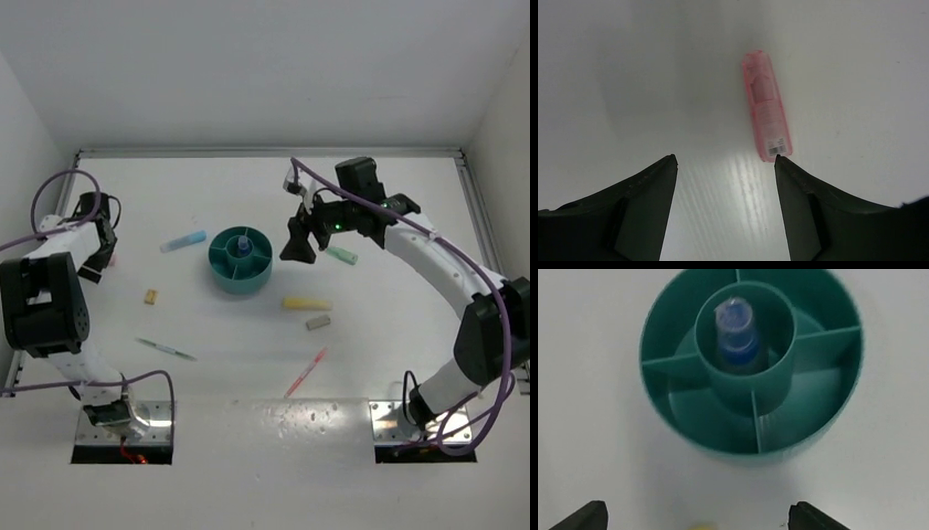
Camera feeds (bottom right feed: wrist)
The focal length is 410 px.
For the next grasp on the blue-capped bottle at pixel column 735, row 334, shift left or shift right? right
Suppose you drive the end effector forward by 210 millimeters. Would you still come up short of the blue-capped bottle at pixel column 735, row 334? Return a boolean. false
